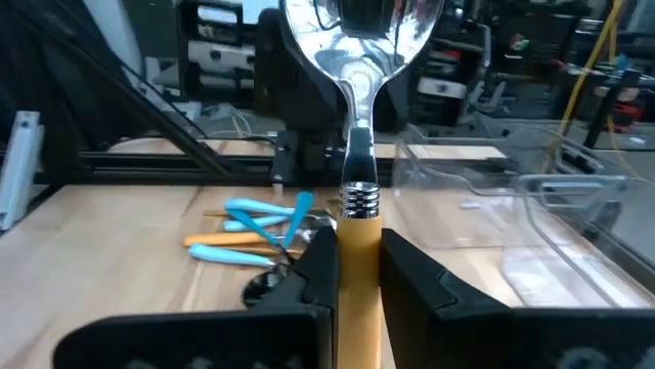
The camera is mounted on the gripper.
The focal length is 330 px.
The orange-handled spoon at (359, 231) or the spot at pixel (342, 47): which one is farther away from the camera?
The spot at pixel (342, 47)

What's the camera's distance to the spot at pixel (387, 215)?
457 mm

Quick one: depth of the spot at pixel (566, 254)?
406 mm

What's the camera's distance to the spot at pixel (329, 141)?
507 mm

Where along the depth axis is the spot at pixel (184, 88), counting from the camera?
196 mm

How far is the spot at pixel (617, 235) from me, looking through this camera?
404 mm

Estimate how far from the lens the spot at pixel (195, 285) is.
328 mm

